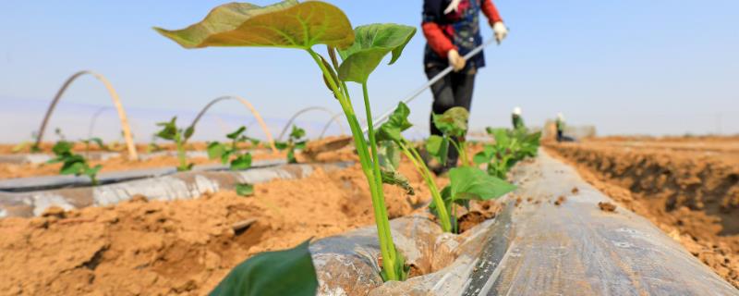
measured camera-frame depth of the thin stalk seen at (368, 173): 396 mm
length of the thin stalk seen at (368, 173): 214 mm
